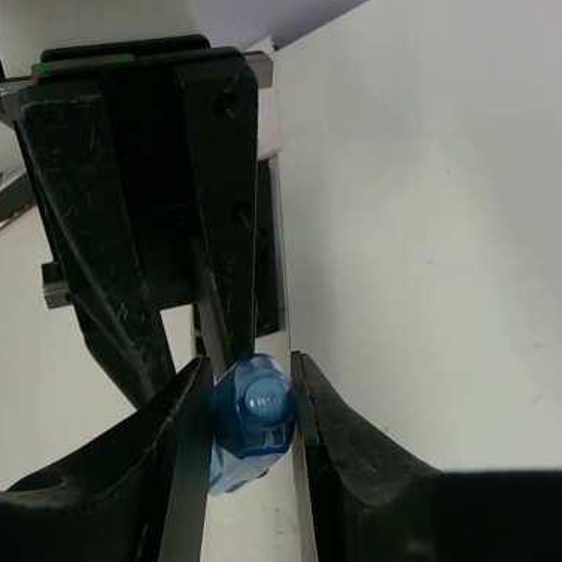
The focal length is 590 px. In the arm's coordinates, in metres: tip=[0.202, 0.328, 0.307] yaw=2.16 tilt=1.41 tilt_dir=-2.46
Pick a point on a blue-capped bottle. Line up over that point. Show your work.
Blue-capped bottle: at (252, 392)
Where the gripper would land: (492, 519)
Error right in the picture ≈ 0.010 m (measured parallel to the ground, though from here the point appears left of the landing spot)
Error up in the picture ≈ -0.012 m (measured parallel to the ground, though from here the point appears above the landing spot)
Picture right, in the arm's axes = (cos(yaw), sin(yaw)) = (cos(2.16), sin(2.16)) = (-0.556, 0.831)
Picture up, in the arm's axes = (-sin(yaw), cos(yaw)) = (-0.831, -0.556)
Move = error right * picture right + error up * picture up = 0.010 * (-0.556, 0.831) + (-0.012) * (-0.831, -0.556) = (0.004, 0.015) m
New position = tip + move = (0.202, 0.328) + (0.004, 0.015) = (0.206, 0.343) m
Distance to move = sqrt(0.004^2 + 0.015^2) = 0.016 m
Lined up to begin with (within 0.02 m)? 0.016 < 0.02, so yes
